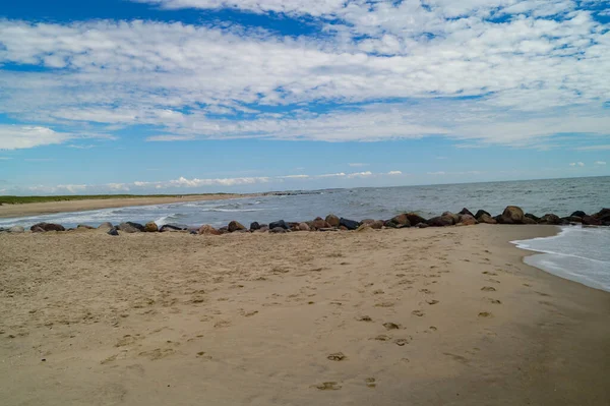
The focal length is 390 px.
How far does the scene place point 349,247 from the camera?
11.3 m

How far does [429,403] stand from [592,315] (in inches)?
128

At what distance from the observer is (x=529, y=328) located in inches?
182

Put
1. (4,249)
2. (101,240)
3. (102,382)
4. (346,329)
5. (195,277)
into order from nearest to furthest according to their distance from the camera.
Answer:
(102,382) → (346,329) → (195,277) → (4,249) → (101,240)

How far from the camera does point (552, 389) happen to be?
328 centimetres

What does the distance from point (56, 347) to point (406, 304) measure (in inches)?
177

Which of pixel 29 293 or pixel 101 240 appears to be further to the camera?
pixel 101 240

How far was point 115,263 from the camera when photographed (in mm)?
9938

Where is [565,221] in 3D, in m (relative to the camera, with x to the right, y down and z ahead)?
(11.33, 0.79, 17.09)

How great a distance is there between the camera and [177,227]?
64.3ft

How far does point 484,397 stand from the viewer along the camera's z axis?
10.5 ft

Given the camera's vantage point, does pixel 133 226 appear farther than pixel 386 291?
Yes

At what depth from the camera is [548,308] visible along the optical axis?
209 inches

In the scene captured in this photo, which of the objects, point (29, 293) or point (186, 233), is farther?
point (186, 233)

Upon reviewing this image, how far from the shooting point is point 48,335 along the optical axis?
506 cm

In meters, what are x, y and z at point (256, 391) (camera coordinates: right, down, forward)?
(-0.42, 1.65, 3.46)

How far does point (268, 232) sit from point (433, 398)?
14.0 metres

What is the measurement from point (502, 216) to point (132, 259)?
15301 mm

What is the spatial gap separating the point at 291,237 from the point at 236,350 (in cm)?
1033

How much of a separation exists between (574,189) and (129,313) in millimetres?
51024

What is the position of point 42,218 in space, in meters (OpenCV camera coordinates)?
(-20.78, 1.21, 31.11)

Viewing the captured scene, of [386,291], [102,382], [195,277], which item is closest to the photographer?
[102,382]

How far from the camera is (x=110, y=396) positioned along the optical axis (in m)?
3.42
